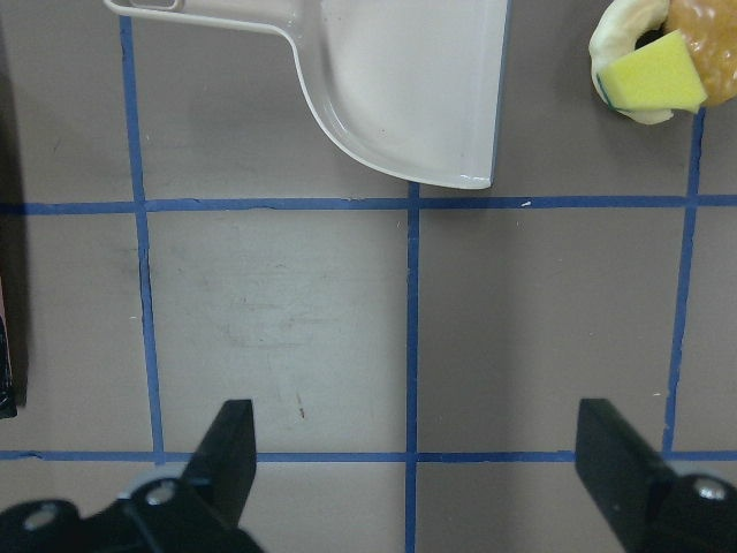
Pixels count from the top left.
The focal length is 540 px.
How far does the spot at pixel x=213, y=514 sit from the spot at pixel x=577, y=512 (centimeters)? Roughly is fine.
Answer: approx. 52 cm
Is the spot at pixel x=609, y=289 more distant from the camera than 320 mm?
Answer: yep
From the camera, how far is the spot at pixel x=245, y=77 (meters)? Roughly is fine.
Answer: approx. 0.45 m
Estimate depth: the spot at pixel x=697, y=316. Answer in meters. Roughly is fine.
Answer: approx. 0.48 m
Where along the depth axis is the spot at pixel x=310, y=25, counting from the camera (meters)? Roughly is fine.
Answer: approx. 0.42 m
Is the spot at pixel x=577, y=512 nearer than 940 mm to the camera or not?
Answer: yep
